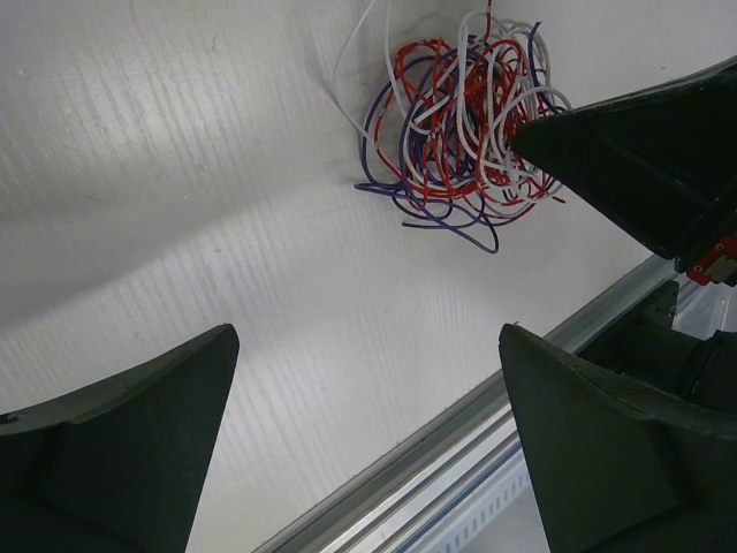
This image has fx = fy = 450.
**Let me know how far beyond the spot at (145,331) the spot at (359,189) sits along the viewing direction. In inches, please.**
1.6 inches

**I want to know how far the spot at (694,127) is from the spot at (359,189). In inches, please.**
5.5 inches

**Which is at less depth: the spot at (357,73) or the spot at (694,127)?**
the spot at (694,127)

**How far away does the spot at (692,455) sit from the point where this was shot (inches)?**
2.4 inches

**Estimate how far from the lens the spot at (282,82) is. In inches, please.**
7.4 inches

